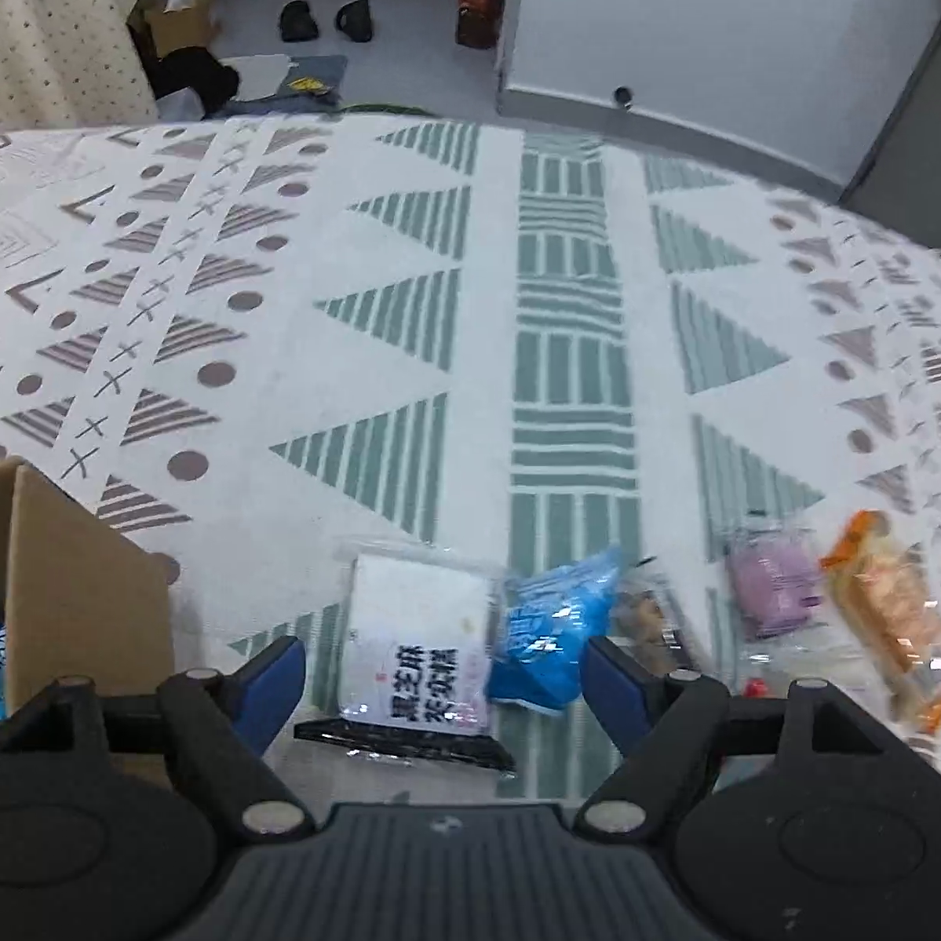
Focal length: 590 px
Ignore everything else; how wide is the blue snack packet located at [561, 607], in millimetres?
33 millimetres
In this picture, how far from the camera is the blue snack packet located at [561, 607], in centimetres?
19.2 centimetres
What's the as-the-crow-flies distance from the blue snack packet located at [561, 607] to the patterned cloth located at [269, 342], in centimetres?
17.8 centimetres
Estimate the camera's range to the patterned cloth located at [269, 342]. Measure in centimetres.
26.0 centimetres
